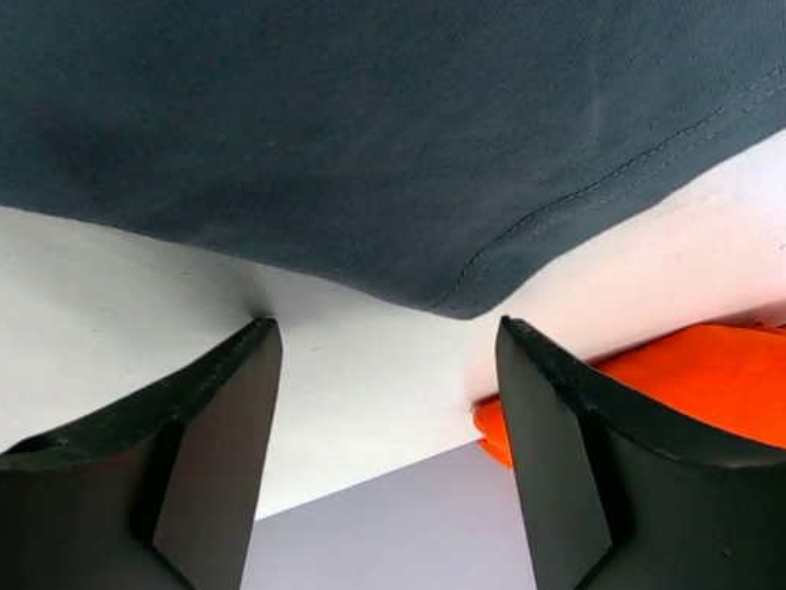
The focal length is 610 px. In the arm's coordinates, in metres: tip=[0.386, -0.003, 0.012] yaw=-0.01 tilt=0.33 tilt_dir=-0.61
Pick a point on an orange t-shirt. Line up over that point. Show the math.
Orange t-shirt: pixel (780, 387)
Spot straight below the gripper: (376, 296)
Offset right in the image ≈ 0.161 m
Offset up in the image ≈ -0.113 m
Image right, in the arm's axes = (cos(yaw), sin(yaw)) = (cos(-0.01), sin(-0.01)) = (1.000, -0.010)
Image up, in the arm's axes = (-sin(yaw), cos(yaw)) = (0.010, 1.000)
Move = offset right × image right + offset up × image up = 0.161 × (1.000, -0.010) + (-0.113) × (0.010, 1.000) = (0.160, -0.115) m
Goal = tip + move = (0.386, -0.003) + (0.160, -0.115) = (0.546, -0.118) m
Distance to move = √(0.160² + (-0.115)²) = 0.197 m
Lined up already (within 0.02 m)? 0.197 ≥ 0.02, so no
